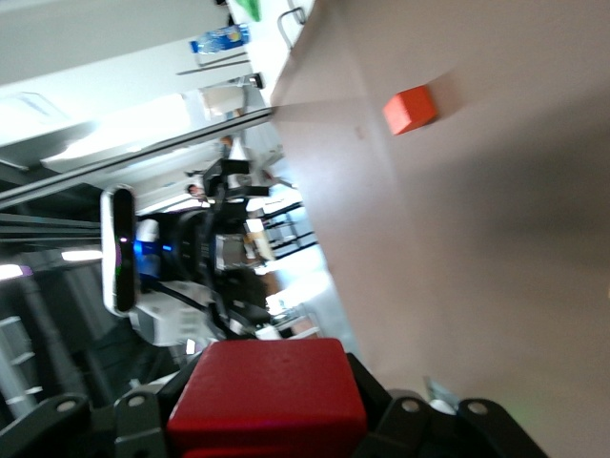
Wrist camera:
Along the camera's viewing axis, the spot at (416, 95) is 532 mm out.
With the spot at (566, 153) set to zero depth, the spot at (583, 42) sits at -49 mm.
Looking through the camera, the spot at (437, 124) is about 543 mm away.
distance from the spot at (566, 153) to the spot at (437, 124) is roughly 198 mm
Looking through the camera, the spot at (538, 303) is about 482 mm away.
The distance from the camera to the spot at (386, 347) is 1109 mm.
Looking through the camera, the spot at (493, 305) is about 574 mm away.
